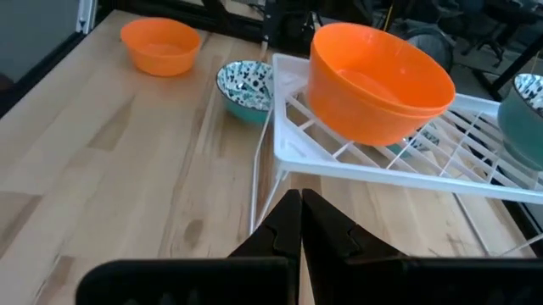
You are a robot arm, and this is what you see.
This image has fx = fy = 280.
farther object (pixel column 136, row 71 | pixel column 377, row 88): Pixel column 136, row 71.
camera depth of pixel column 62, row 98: 14.7 inches.
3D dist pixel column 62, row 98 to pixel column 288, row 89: 12.9 inches.
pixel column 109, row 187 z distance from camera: 12.0 inches.
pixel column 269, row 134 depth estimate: 16.7 inches.
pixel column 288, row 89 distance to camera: 10.2 inches.
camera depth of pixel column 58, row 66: 16.2 inches.
